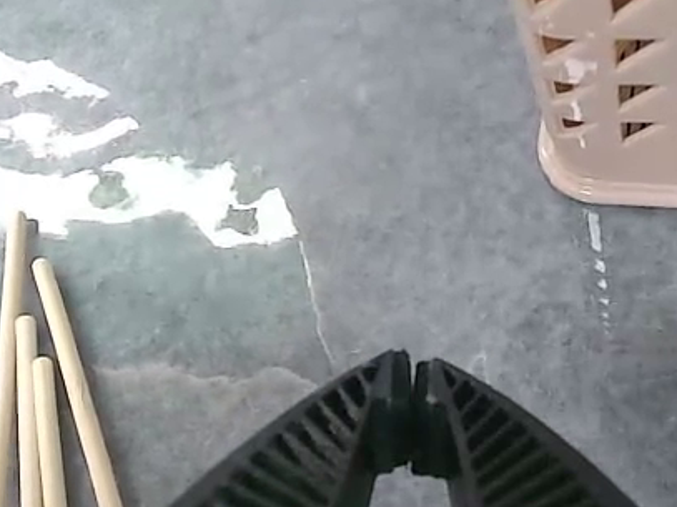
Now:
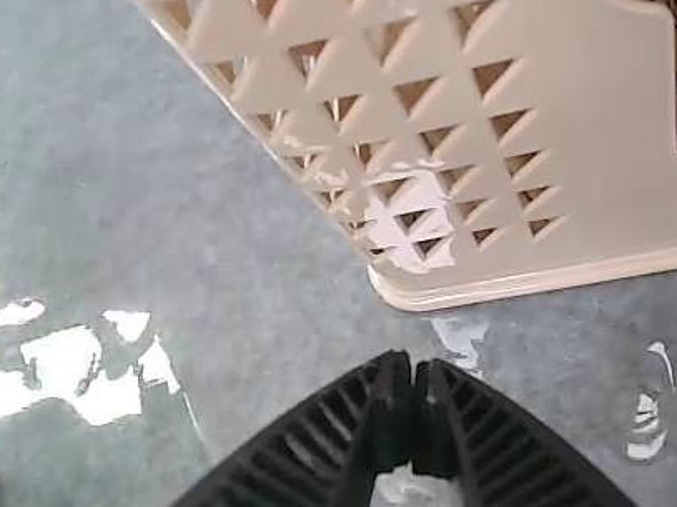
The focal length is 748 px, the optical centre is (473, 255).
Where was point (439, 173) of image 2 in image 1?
out of view
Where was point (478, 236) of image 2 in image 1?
out of view
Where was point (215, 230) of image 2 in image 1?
[371, 68]
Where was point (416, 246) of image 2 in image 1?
[622, 128]
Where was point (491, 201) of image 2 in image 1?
out of view
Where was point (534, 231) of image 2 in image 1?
out of view
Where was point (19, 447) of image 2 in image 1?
[136, 252]
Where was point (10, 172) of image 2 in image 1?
out of view
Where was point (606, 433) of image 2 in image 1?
out of view
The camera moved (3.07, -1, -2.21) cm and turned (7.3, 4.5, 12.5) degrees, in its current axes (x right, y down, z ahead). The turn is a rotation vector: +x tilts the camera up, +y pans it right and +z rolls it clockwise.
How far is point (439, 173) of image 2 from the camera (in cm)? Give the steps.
Match in image 1: out of view, so can't triangulate
Depth ≈ 17.1 cm
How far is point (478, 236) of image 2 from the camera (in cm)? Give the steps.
Match in image 1: out of view, so can't triangulate
Depth ≈ 20.3 cm
